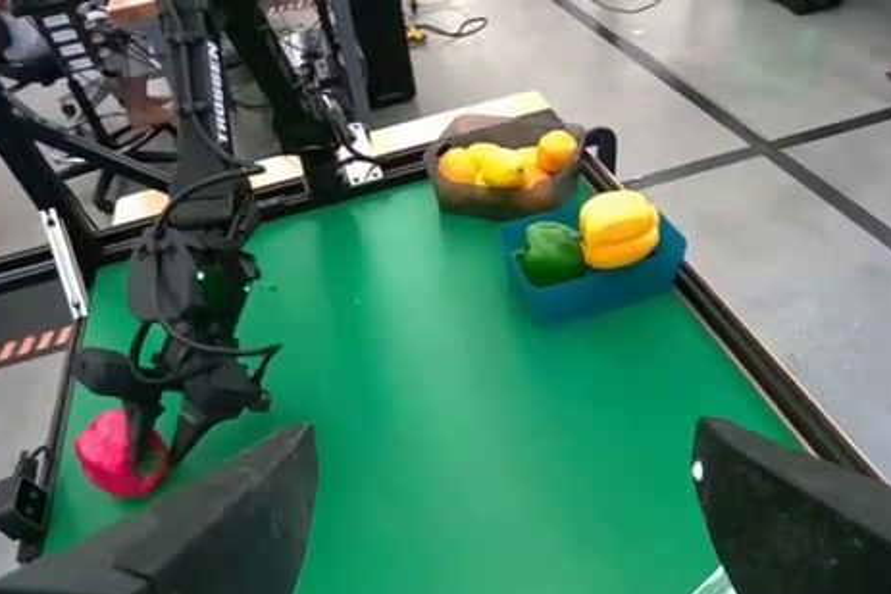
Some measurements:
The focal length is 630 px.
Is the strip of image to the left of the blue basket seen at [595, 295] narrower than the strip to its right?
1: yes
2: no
2: no
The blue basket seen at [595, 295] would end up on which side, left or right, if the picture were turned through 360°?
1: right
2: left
1: right
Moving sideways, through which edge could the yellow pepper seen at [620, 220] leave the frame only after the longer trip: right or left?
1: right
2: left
2: left
